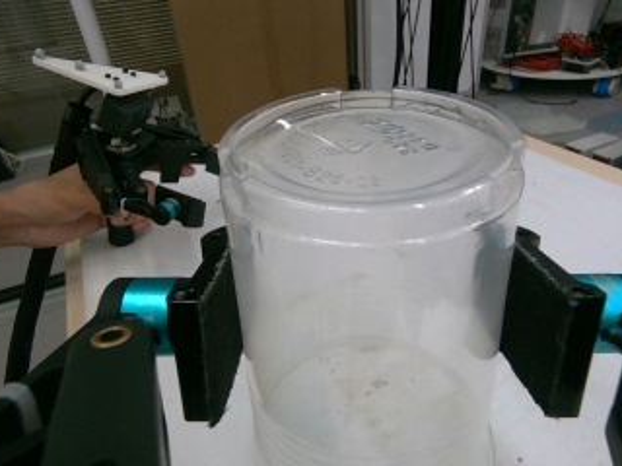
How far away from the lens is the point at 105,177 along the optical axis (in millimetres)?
317

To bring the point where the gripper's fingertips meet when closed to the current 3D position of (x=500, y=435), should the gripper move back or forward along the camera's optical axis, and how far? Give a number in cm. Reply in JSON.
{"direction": "forward", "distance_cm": 11.0}

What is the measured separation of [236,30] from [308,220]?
6.325 ft

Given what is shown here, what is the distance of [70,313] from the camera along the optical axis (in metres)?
0.34

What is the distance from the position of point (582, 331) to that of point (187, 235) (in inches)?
14.99

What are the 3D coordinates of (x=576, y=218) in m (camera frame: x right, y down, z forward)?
(0.240, -0.013, 0.374)

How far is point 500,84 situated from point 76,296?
3.02 m

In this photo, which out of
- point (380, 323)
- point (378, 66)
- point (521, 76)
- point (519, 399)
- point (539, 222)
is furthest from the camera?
point (521, 76)

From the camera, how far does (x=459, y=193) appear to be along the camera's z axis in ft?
0.20

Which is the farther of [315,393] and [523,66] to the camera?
[523,66]

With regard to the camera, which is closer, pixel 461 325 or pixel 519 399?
pixel 461 325

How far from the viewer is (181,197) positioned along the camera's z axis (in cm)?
31.7

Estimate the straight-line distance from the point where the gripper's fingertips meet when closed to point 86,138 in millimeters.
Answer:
311

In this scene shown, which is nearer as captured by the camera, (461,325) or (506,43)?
(461,325)

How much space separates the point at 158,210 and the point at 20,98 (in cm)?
199.3

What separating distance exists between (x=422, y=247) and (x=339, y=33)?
2086mm

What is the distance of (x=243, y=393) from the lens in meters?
0.26

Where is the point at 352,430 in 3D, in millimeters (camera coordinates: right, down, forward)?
(8, 37, 79)

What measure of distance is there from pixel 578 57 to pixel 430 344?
317.3 cm

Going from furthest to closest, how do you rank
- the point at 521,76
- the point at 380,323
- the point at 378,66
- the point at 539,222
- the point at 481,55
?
1. the point at 521,76
2. the point at 481,55
3. the point at 378,66
4. the point at 539,222
5. the point at 380,323

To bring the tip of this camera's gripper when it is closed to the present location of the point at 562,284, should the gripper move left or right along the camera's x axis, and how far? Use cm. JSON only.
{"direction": "right", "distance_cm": 3.2}

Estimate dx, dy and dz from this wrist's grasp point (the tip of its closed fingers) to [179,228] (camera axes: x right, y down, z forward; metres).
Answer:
(-0.142, -0.013, 0.313)

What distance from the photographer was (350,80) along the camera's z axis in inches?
82.77

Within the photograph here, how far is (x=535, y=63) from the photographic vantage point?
267.5 centimetres

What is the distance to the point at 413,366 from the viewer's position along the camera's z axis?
74 mm

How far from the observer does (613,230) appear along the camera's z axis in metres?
0.35

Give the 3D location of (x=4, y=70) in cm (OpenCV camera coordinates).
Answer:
(-127.0, -67.4, 176.4)
